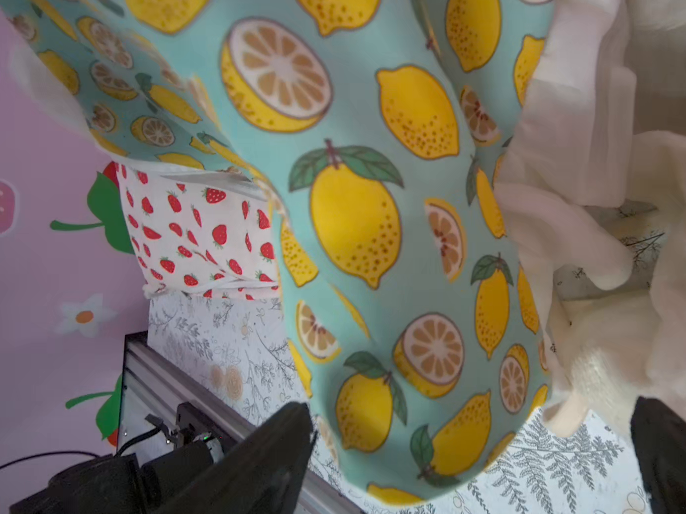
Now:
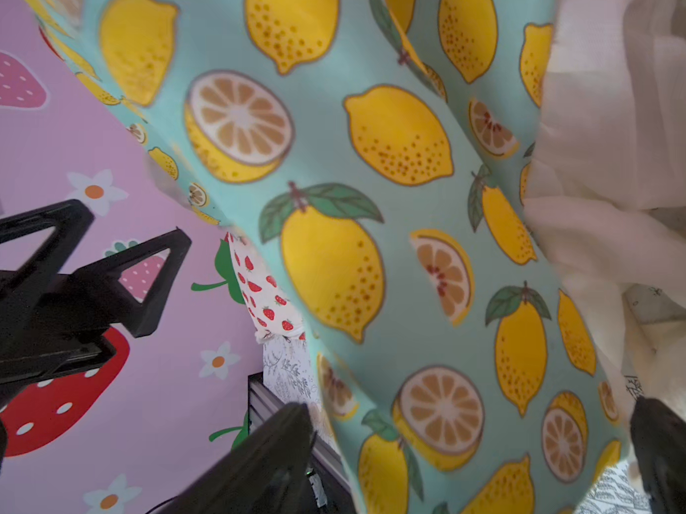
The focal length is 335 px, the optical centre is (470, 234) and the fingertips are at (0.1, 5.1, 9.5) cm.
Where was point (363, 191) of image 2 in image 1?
[389, 157]
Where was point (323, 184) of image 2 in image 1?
[356, 146]
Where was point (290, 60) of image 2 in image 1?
[330, 23]
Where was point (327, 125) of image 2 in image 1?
[362, 92]
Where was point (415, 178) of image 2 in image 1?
[430, 153]
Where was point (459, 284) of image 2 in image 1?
[455, 248]
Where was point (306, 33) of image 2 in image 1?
[349, 1]
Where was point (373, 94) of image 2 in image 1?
[402, 71]
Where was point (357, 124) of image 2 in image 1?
[387, 96]
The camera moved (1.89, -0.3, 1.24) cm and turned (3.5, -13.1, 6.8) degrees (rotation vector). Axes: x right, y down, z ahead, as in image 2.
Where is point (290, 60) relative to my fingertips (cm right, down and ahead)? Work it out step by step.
Match in image 1: (330, 23)
Lens distortion: small
With the camera's turn undone = (330, 23) rotated by (-3.5, 13.1, -6.8) degrees = (396, 76)
Shift in x = 396 - 290 = 106 px
Pixels from centre = 396 - 470 = -74 px
Depth = (focal length * move right - pixels from centre * move ahead) / shift = (335 * 1.89 - (-74) * 1.24) / 106 = (633.15 - (-91.76)) / 106 = 724.91 / 106 = 6.8 cm
Right of the camera ≈ -3.7 cm
Down from the camera ≈ -3.3 cm
Offset = (right, down, depth) - fingertips = (-3.7, -3.3, 6.8) - (0.1, 5.1, 9.5) = (-3.8, -8.4, -2.7) cm
Between the fingers? no
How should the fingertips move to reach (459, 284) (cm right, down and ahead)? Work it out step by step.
Match in image 1: (455, 248)
Lens distortion: small
With the camera's turn undone = (455, 248) rotated by (-3.5, 13.1, -6.8) degrees = (535, 266)
Shift in x = 535 - 459 = 76 px
Pixels from centre = 535 - 470 = 65 px
Depth = (focal length * move right - pixels from centre * move ahead) / shift = (335 * 1.89 - 65 * 1.24) / 76 = (633.15 - 80.6) / 76 = 552.55 / 76 = 7.3 cm
Right of the camera = (x - centre x) * depth / focal length = (459 - 470) * 7.3 / 335 = -0.2 cm
Down from the camera = (y - centre y) * depth / focal length = (284 - 234) * 7.3 / 335 = 1.1 cm
Offset = (right, down, depth) - fingertips = (-0.2, 1.1, 7.3) - (0.1, 5.1, 9.5) = (-0.3, -4.0, -2.2) cm
Between the fingers? no
